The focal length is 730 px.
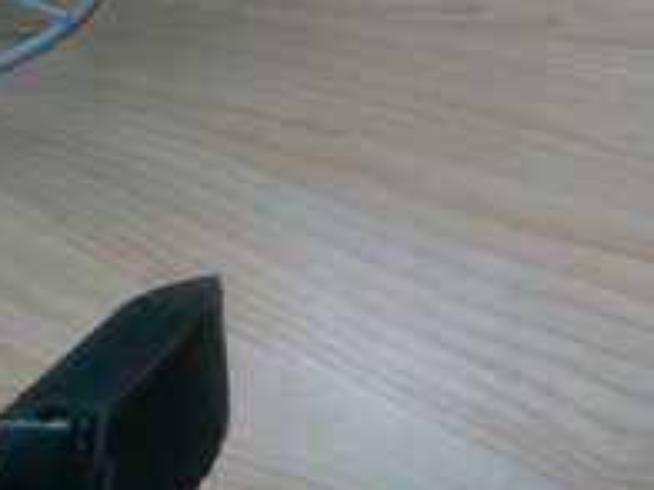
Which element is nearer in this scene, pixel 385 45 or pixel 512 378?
pixel 512 378

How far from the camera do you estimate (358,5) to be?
32.0 centimetres

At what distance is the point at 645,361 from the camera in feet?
0.521

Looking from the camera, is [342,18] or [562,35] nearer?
[562,35]

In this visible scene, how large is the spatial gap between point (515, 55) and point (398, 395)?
0.508 ft

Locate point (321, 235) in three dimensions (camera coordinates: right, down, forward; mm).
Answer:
(-1, -3, 215)

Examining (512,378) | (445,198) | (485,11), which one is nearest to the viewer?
(512,378)

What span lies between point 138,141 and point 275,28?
0.084 metres

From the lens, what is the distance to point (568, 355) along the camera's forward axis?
0.165 meters

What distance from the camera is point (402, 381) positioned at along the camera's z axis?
0.558 feet

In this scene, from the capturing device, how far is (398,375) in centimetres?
17.2

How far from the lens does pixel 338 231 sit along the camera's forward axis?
214 millimetres

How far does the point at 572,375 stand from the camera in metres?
0.161

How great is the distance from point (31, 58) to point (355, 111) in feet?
0.528

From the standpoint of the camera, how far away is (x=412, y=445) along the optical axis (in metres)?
0.157

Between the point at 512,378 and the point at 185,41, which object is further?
the point at 185,41

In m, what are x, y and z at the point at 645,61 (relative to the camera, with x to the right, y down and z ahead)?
(0.113, -0.065, 0.248)

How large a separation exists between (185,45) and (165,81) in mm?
30

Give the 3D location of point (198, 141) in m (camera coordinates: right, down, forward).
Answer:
(-0.043, -0.036, 0.264)

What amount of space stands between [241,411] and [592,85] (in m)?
0.162

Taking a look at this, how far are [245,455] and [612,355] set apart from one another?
88 millimetres

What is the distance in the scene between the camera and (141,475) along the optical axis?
0.244 feet

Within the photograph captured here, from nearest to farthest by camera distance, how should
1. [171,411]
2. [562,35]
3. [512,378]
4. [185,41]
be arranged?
[171,411] < [512,378] < [562,35] < [185,41]
